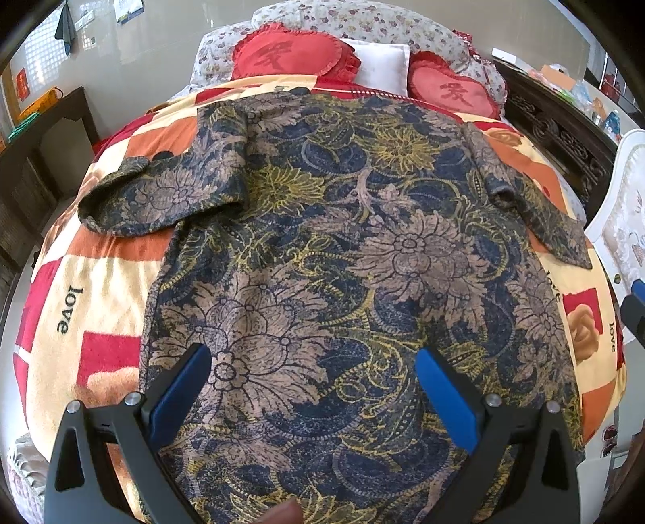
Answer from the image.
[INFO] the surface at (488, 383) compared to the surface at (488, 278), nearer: the surface at (488, 383)
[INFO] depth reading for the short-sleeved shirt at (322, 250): 216 mm
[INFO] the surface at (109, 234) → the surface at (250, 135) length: 213 mm
